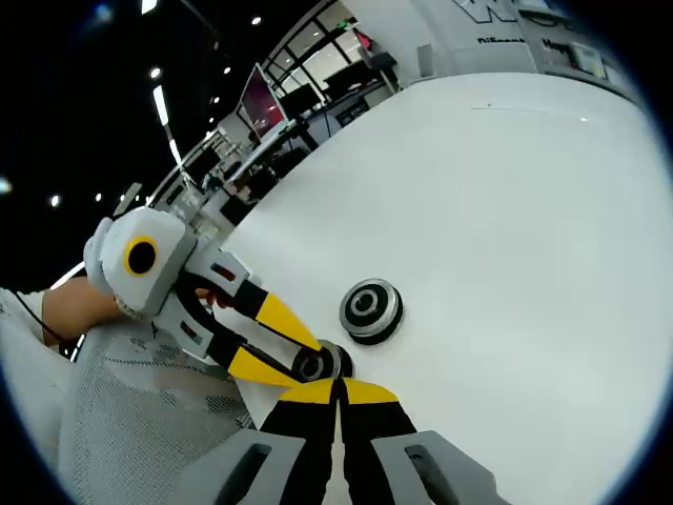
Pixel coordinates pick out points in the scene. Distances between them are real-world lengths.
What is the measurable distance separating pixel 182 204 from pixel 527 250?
188.68 inches

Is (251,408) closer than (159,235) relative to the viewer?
No

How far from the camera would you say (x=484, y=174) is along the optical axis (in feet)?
0.59

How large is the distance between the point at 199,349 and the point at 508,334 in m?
0.20

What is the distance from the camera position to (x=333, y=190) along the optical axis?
335 millimetres

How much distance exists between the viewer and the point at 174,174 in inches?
129.83

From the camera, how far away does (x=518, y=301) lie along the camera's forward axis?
0.10m

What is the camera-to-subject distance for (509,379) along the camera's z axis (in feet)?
0.27

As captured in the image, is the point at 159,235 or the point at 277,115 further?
the point at 277,115

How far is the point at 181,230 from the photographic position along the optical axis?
0.12 m

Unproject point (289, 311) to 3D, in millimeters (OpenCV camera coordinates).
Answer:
(-33, 30, 144)

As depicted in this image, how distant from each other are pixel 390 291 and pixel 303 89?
2.63 m

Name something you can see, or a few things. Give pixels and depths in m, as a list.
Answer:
- gripped wheel (318, 363): 0.135 m

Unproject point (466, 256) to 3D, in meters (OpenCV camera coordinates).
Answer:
(0.093, -0.008, 0.143)

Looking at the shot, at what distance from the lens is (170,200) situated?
3.45 metres

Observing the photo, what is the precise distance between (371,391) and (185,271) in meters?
0.15

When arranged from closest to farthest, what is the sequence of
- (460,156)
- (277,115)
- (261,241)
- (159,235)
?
(159,235) < (460,156) < (261,241) < (277,115)

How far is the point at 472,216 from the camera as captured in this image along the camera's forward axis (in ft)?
0.52
